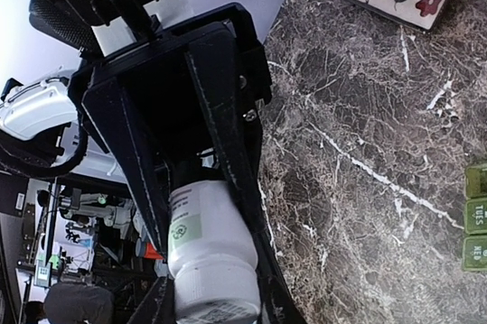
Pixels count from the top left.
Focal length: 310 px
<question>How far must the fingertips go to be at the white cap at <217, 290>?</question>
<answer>0.022 metres</answer>
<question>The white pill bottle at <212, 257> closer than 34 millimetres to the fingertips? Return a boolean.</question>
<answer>true</answer>
